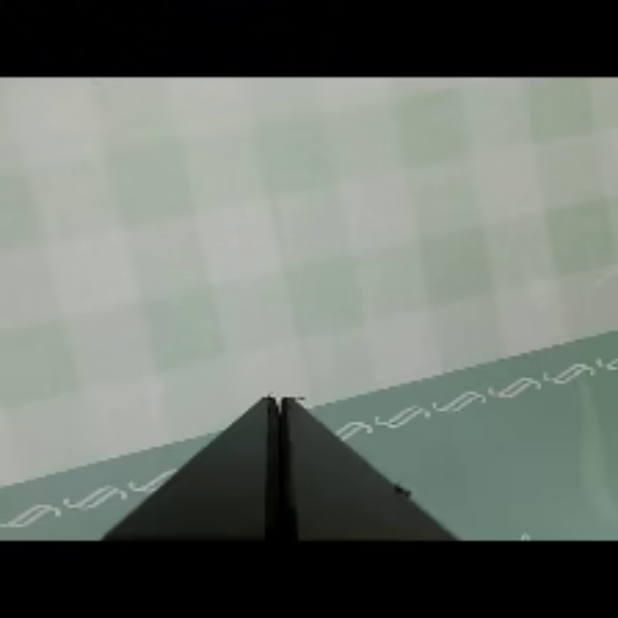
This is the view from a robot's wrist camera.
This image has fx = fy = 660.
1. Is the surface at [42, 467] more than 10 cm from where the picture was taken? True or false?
True.
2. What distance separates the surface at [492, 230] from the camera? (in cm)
38 cm.
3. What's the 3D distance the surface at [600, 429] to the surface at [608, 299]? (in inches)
3 in.
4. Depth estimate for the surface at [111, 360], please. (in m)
0.35 m.
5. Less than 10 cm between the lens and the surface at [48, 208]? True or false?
False.
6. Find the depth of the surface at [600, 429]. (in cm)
40 cm.
